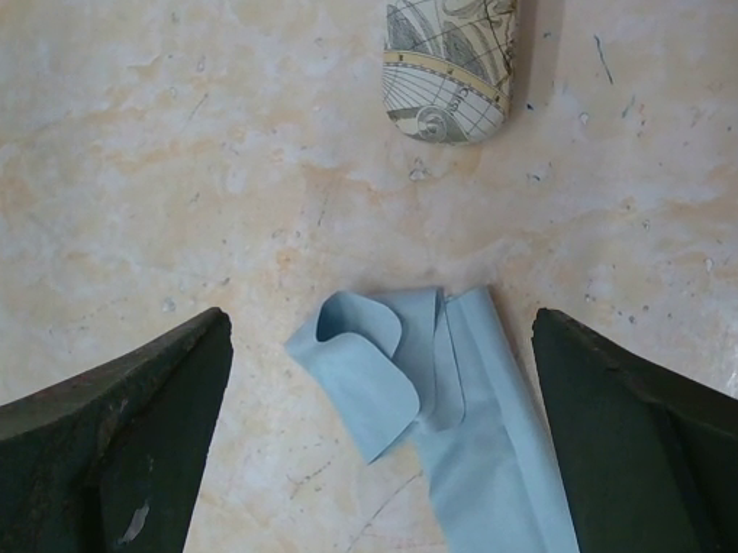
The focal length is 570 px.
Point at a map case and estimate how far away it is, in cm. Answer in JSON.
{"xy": [457, 19], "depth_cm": 24.8}
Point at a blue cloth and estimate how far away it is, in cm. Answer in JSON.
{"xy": [444, 440], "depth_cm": 27.3}
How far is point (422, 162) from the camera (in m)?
0.289
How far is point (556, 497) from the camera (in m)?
0.250
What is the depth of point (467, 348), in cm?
27.1
